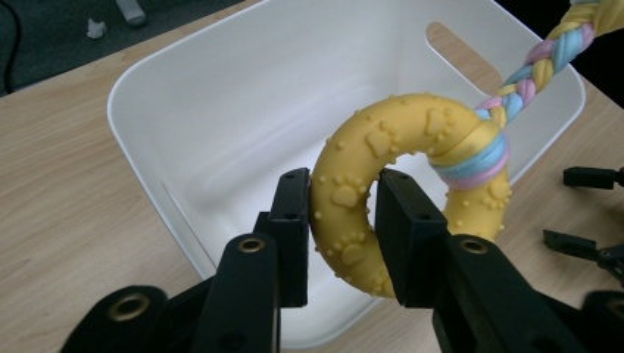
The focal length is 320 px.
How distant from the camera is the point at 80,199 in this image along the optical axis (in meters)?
0.292

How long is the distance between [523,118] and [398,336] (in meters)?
0.209

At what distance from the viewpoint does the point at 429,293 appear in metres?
0.079

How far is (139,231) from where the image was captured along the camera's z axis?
0.285 m

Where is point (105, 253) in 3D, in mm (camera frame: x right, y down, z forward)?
(-180, 67, 275)

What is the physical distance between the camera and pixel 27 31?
112.3 cm

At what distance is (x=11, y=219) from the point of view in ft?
0.916

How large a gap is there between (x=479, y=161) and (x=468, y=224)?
0.067 ft

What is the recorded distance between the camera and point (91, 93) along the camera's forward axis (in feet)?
1.102

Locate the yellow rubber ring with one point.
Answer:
(345, 187)

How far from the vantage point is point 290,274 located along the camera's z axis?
79 mm

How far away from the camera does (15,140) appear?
308 millimetres

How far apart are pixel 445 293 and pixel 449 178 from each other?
41mm

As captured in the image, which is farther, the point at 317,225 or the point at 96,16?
the point at 96,16

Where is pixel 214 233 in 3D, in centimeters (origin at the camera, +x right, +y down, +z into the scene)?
(-8.8, 5.0, 28.6)

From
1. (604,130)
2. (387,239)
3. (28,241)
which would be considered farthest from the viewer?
(604,130)

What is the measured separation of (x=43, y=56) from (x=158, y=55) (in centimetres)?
128.1

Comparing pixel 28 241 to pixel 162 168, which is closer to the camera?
pixel 162 168
